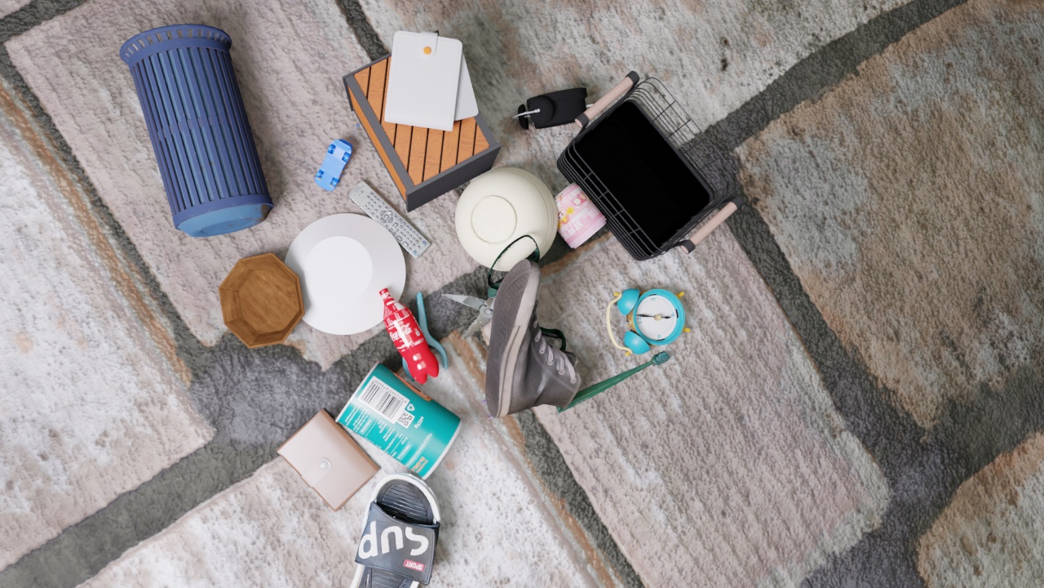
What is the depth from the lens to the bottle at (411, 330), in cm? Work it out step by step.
Opposite edges: (382, 289), (428, 377)
Actual size parallel to the image plane ≈ 13.8 cm
Size in pixels = √((428 - 382)² + (377 - 289)²) = 99 px
Focal length ≈ 750 px
Depth = focal length · actual size / size in pixels = 750 · 13.8 / 99 = 104.5 cm
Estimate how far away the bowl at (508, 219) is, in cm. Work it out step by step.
Opposite edges: (505, 167), (505, 272)
Actual size parallel to the image plane ≈ 14.7 cm
Size in pixels = 272 - 167 = 105 px
Depth = focal length · actual size / size in pixels = 750 · 14.7 / 105 = 105.0 cm
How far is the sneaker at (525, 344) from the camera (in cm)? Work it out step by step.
Opposite edges: (517, 262), (538, 405)
Actual size parallel to the image plane ≈ 20.0 cm
Size in pixels = √((538 - 517)² + (405 - 262)²) = 145 px
Depth = focal length · actual size / size in pixels = 750 · 20.0 / 145 = 103.4 cm
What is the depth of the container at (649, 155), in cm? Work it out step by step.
Opposite edges: (581, 120), (692, 250)
Actual size parallel to the image plane ≈ 24.8 cm
Size in pixels = √((692 - 581)² + (250 - 120)²) = 171 px
Depth = focal length · actual size / size in pixels = 750 · 24.8 / 171 = 108.8 cm
